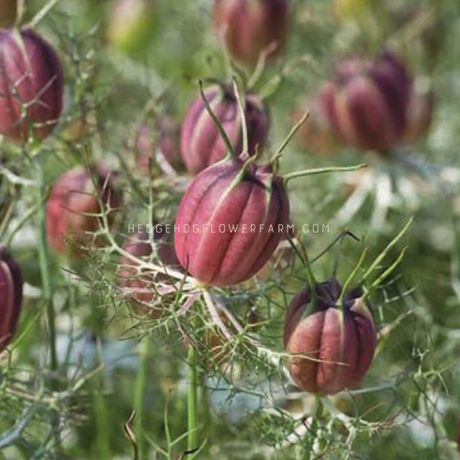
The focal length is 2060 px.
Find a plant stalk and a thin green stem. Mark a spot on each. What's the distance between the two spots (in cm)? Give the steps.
Plant stalk: at (192, 399), depth ≈ 41.9 cm
Thin green stem: at (48, 288), depth ≈ 47.4 cm
Difference in the image plane ≈ 4.0 cm
Depth difference = 47.4 − 41.9 = 5.5 cm
Total distance = √(difference in the image plane² + depth difference²) = √(4.0² + 5.5²) = 6.8 cm
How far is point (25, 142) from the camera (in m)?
0.473
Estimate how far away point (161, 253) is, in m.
0.435
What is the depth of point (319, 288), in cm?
40.8
